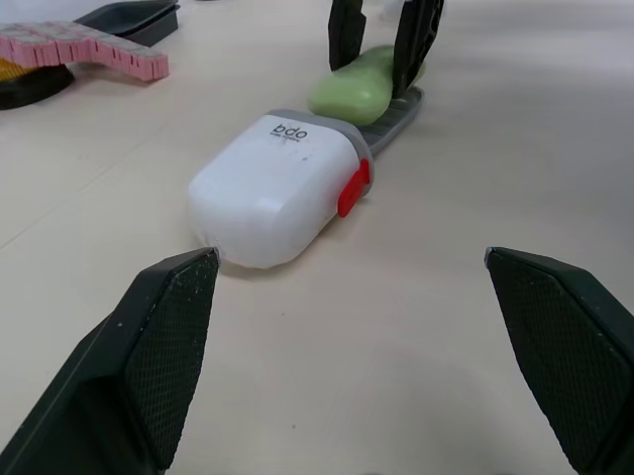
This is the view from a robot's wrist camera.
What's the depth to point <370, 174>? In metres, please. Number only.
0.19

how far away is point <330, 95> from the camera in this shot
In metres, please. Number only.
0.22

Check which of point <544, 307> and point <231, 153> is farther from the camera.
point <231, 153>

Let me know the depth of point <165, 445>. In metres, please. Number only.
0.07

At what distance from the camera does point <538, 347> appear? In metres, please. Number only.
0.08

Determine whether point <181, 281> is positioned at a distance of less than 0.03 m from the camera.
no

